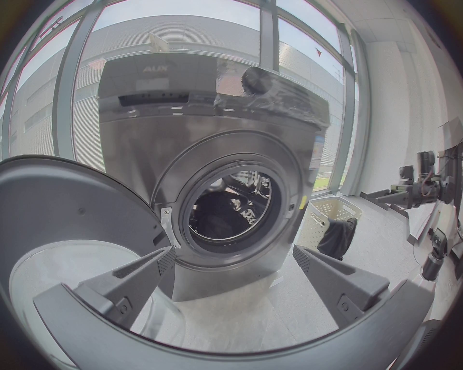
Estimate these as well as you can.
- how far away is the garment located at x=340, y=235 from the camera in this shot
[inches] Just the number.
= 18.3
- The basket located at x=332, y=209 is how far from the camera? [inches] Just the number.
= 31.1
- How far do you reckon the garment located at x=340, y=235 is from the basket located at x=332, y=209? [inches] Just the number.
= 16.1
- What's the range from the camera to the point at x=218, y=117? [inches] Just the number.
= 8.3
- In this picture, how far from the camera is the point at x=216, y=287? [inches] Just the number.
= 17.5
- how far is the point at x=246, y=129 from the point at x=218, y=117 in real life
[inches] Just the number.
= 2.5
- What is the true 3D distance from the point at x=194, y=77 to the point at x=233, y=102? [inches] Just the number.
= 3.2
